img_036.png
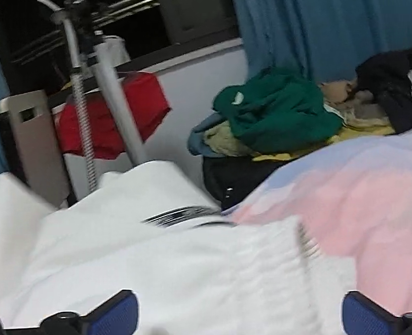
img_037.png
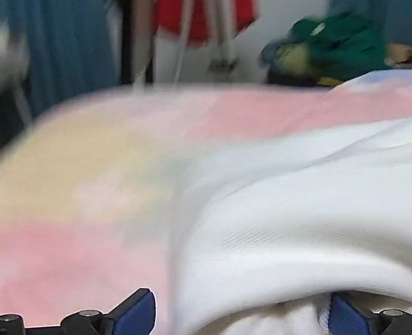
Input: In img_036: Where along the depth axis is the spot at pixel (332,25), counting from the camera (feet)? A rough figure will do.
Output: Approximately 5 feet.
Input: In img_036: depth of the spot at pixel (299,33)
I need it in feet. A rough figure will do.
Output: The spot at pixel (299,33) sits about 5 feet away.
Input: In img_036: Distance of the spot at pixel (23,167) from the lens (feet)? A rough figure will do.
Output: Depth: 3 feet.
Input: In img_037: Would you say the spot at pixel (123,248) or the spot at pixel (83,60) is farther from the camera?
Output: It's the spot at pixel (83,60).
